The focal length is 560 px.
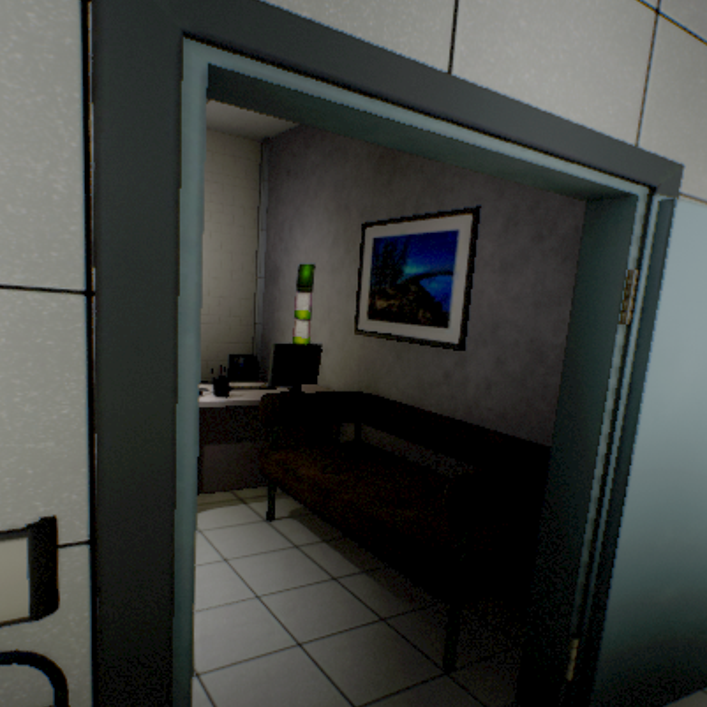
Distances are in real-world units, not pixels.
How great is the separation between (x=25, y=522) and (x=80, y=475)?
0.13m

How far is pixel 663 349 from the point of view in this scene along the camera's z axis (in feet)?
6.44

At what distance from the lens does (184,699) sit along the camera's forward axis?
4.06 ft

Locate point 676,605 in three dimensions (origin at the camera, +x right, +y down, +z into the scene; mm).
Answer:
(1335, 1049, 2222)

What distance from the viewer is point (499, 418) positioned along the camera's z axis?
11.2ft

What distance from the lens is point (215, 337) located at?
6.38 metres

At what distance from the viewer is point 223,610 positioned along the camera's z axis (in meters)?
2.85

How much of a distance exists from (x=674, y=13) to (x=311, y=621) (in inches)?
115

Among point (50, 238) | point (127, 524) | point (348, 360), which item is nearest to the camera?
point (50, 238)

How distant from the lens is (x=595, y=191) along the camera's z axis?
193 centimetres

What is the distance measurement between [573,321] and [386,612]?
6.09 feet

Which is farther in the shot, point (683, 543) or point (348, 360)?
point (348, 360)

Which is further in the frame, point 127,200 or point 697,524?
point 697,524

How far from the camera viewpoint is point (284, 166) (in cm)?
595

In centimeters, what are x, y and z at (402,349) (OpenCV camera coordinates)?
(37, 0, 425)

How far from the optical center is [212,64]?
1.15 m

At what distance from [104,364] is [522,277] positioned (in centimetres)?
272

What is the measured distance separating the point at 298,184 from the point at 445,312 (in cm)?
255

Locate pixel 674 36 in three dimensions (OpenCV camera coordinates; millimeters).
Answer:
(1040, -1012, 1940)

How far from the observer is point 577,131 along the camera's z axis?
5.59ft

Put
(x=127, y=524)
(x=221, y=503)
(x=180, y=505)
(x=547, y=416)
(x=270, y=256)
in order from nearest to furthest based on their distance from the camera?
(x=127, y=524) → (x=180, y=505) → (x=547, y=416) → (x=221, y=503) → (x=270, y=256)

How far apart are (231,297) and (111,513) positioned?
18.0 feet

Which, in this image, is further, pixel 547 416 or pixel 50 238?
pixel 547 416
